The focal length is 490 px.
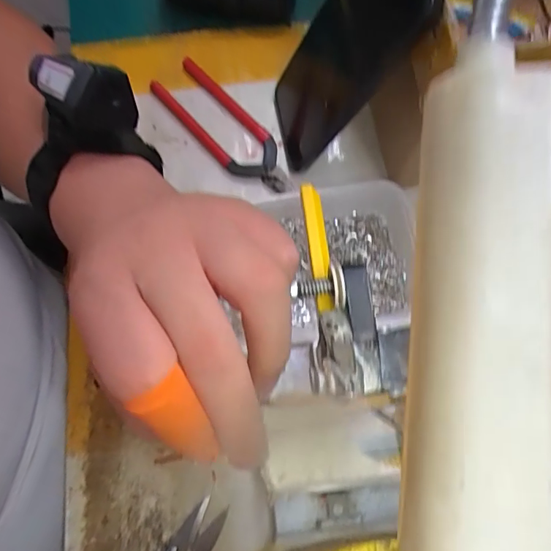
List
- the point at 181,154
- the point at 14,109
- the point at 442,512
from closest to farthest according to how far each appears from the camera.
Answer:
1. the point at 442,512
2. the point at 14,109
3. the point at 181,154

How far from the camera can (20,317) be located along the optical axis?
355 mm

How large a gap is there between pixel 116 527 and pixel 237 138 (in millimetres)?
282

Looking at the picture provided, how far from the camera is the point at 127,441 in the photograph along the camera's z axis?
32.0 centimetres

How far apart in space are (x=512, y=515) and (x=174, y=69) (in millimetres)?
397

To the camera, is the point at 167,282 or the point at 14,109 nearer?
the point at 167,282

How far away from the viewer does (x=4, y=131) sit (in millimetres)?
313

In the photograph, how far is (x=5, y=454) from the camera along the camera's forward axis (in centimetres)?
34.1

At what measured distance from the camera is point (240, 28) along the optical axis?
39.2 centimetres

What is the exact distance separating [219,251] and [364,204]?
205mm

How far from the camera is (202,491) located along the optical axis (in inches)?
12.16

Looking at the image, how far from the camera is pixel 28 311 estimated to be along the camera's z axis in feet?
1.191

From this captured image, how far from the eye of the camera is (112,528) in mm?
306

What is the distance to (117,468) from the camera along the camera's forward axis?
31.5 cm

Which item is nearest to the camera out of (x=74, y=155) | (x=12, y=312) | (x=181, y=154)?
(x=74, y=155)

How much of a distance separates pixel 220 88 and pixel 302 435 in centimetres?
26.7

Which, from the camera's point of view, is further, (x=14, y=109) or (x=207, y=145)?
(x=207, y=145)

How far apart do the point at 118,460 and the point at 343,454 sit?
14.6 cm

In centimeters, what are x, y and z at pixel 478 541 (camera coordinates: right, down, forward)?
(2.7, 3.5, 6.4)

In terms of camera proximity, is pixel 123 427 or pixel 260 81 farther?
pixel 260 81

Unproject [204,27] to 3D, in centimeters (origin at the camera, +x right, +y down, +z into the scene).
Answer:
(-5.8, -20.1, 39.3)

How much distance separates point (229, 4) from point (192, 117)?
97 millimetres

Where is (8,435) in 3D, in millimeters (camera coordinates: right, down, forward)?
(-187, 112, 341)
